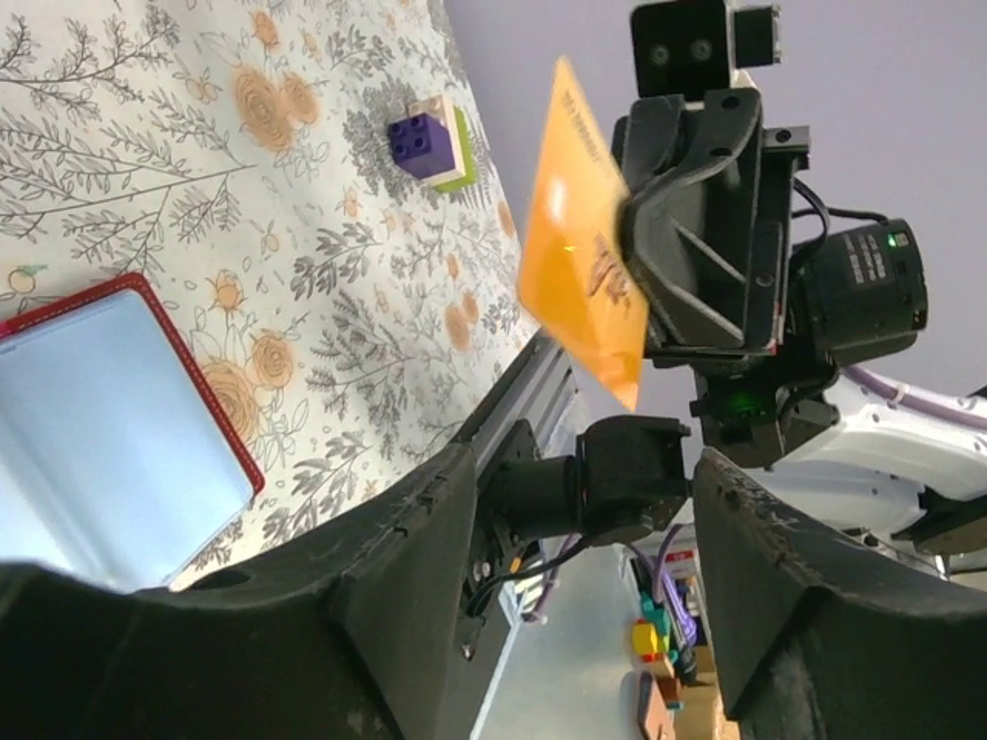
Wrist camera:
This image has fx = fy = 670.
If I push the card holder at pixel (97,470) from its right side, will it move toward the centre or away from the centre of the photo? away from the centre
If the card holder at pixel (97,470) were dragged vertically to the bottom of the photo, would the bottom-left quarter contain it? yes
